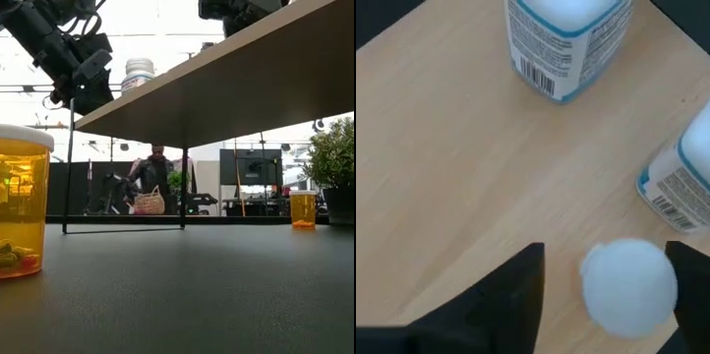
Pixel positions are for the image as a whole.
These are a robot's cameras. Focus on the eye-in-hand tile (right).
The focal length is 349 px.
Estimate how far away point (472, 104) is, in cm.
16.4
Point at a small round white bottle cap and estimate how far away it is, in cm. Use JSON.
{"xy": [628, 284], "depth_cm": 8.9}
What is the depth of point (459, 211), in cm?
15.4
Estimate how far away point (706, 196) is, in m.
0.113
